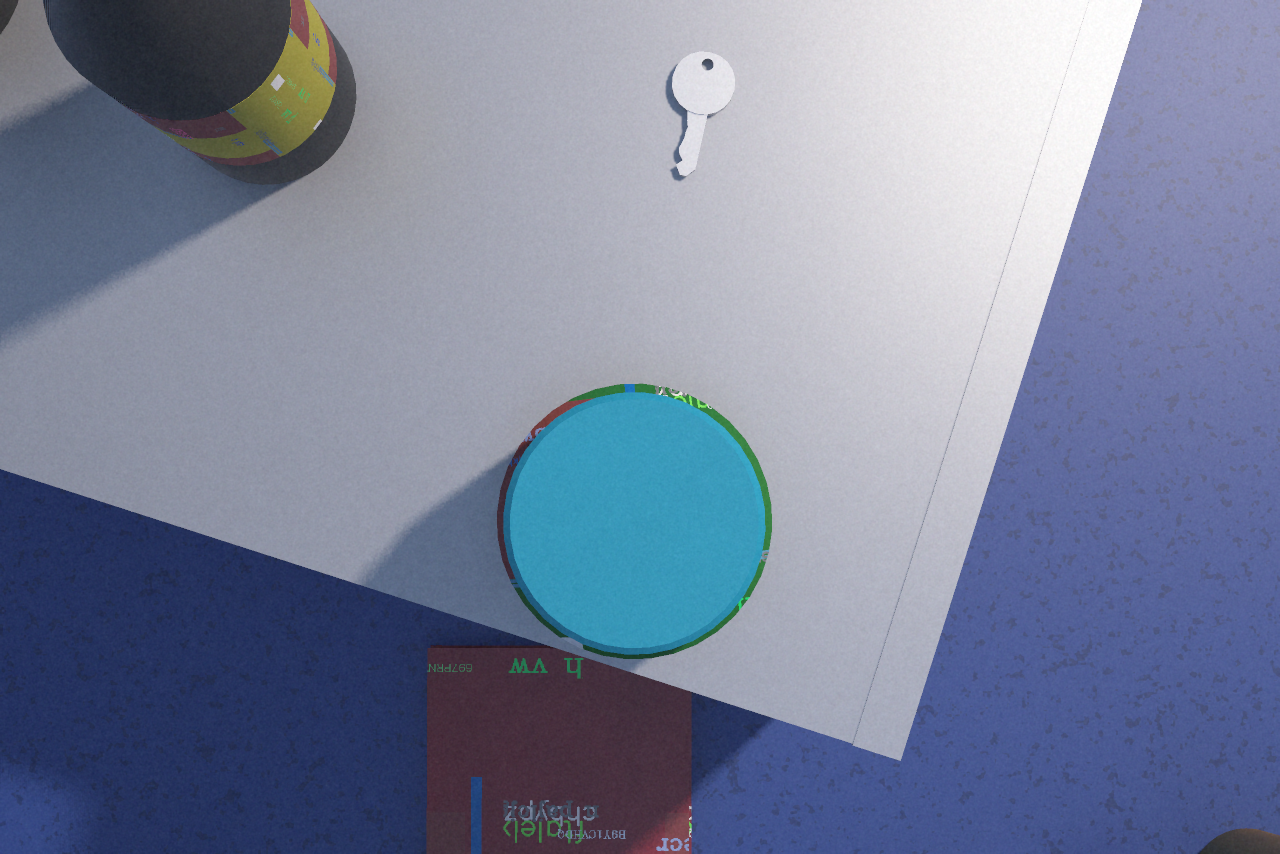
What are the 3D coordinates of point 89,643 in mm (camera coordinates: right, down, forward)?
(-259, 102, 866)

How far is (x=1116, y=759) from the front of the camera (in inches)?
34.04

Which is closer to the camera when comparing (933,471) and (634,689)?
(933,471)

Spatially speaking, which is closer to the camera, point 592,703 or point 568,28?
point 568,28

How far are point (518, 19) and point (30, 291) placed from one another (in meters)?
0.186

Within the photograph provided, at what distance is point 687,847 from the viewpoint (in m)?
0.850

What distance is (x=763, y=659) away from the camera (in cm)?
61.0

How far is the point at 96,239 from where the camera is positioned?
613 millimetres

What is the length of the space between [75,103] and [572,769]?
0.390 m

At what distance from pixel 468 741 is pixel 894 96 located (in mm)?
386

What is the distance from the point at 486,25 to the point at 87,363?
17.4 centimetres

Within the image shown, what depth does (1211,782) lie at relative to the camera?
0.864m

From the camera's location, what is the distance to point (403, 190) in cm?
61.3

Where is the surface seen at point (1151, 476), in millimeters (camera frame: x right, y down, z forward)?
(241, 23, 867)

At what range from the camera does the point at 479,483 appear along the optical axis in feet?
2.006

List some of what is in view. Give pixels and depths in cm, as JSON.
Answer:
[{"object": "key", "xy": [700, 100], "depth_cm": 61.0}]

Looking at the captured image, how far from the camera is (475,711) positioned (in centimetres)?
85.2
